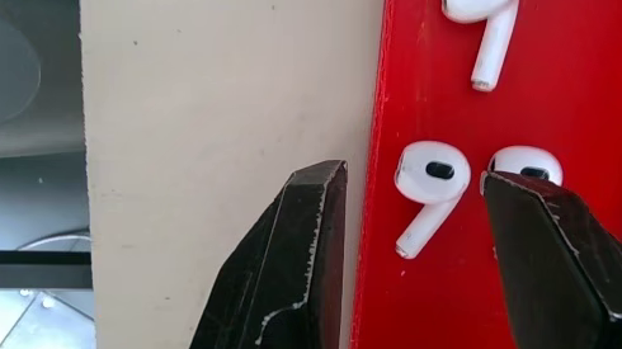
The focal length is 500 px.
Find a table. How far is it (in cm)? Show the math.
Position in the image: (222, 39)
Edge pixels: (88, 152), (366, 152)
Span in the image = 366 - 88 = 278 px
Actual span ≈ 6.7 cm
Distance from the camera = focal length × actual span / span in the image = 500 × 6.7 / 278 = 12.1 cm
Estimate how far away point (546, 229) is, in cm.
7.5
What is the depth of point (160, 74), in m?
0.117
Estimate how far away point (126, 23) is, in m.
0.114
